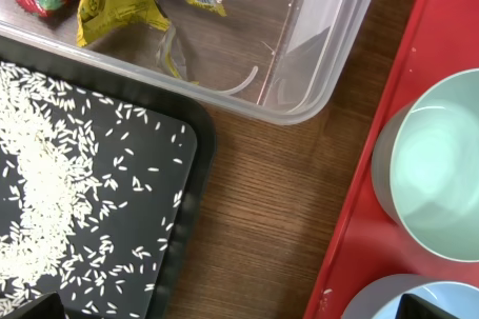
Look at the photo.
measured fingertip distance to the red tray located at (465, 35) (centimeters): 26.9
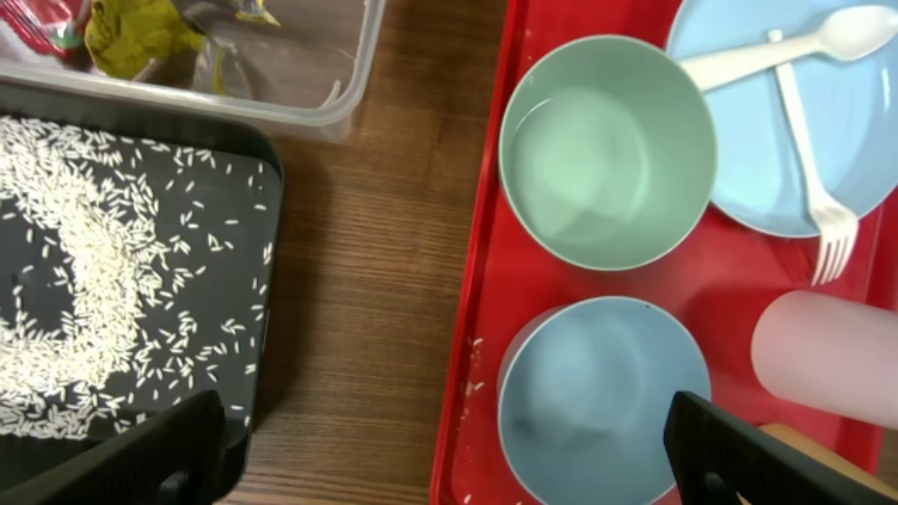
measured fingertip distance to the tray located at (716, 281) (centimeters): 26.6
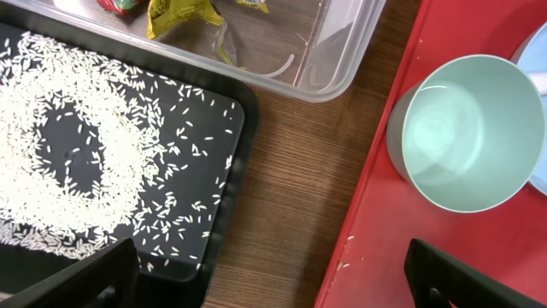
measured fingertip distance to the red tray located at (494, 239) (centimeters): 28.8
